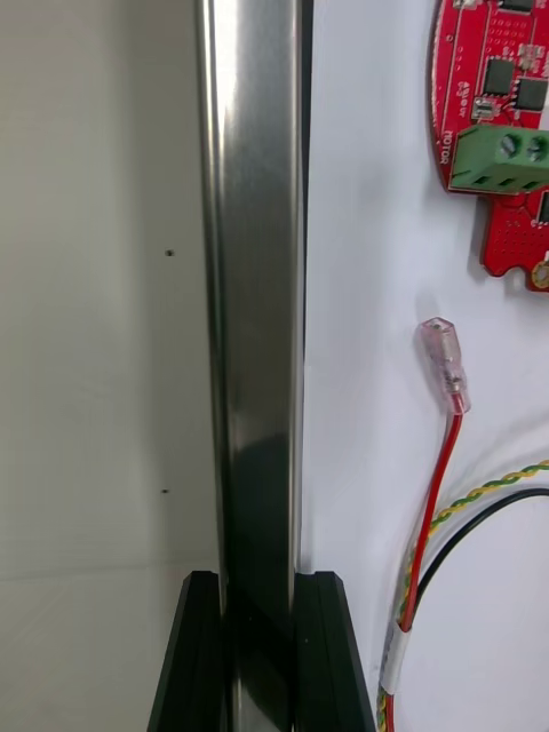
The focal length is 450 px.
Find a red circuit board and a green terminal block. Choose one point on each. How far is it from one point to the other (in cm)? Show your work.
Red circuit board: pixel (462, 39), depth ≈ 10.2 cm
Green terminal block: pixel (491, 158), depth ≈ 9.9 cm
Difference in the image plane ≈ 2.9 cm
Depth difference = 10.2 − 9.9 = 0.3 cm
Distance = √(difference in the image plane² + depth difference²) = √(2.9² + 0.3²) = 2.9 cm
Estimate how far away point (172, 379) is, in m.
0.116
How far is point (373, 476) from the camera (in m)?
0.134
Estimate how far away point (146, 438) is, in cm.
12.0
